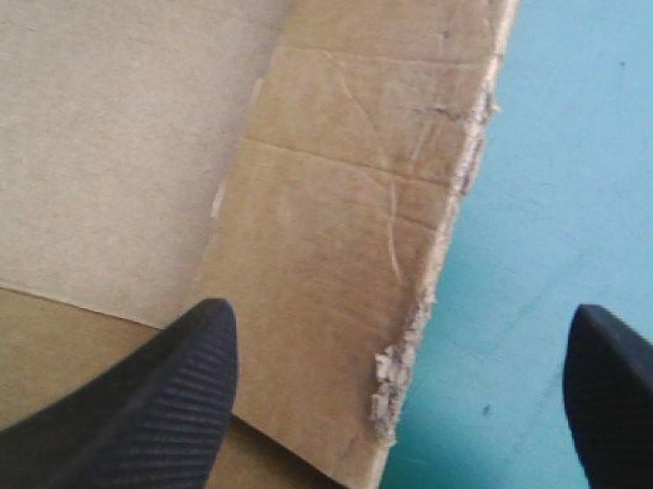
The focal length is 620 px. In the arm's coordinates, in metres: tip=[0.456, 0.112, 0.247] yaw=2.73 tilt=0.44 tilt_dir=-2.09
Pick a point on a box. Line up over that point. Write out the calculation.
Box: pixel (161, 190)
Going straight down, the gripper lands at: (377, 280)
Error right in the image ~ -0.097 m
Error up in the image ~ 0.039 m
Image right, in the arm's axes = (cos(yaw), sin(yaw)) = (cos(2.73), sin(2.73)) = (-0.916, 0.400)
Image up, in the arm's axes = (-sin(yaw), cos(yaw)) = (-0.400, -0.916)
Move = error right * image right + error up * image up = -0.097 * (-0.916, 0.400) + 0.039 * (-0.400, -0.916) = (0.073, -0.075) m
Target = tip + move = (0.456, 0.112) + (0.073, -0.075) = (0.529, 0.037) m
Distance to move = sqrt(0.073**2 + (-0.075)**2) = 0.105 m
Lined up already (within 0.02 m)? 0.105 >= 0.02, so no
